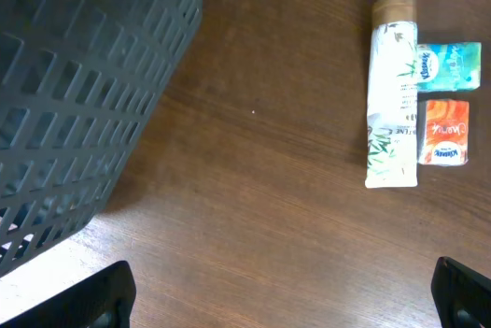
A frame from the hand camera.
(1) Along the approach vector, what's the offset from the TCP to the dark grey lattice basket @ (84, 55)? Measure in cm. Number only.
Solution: 14
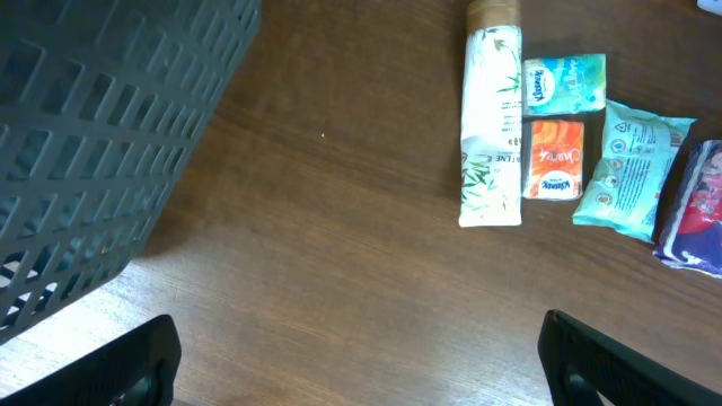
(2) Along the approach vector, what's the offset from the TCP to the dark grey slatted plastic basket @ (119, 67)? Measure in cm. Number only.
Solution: 14
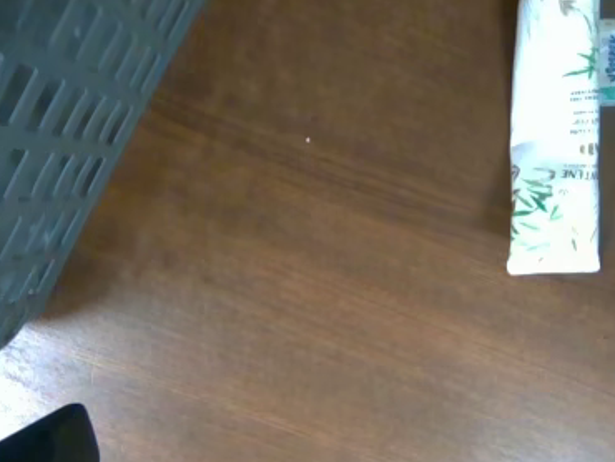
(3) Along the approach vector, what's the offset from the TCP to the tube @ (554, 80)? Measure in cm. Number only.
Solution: 27
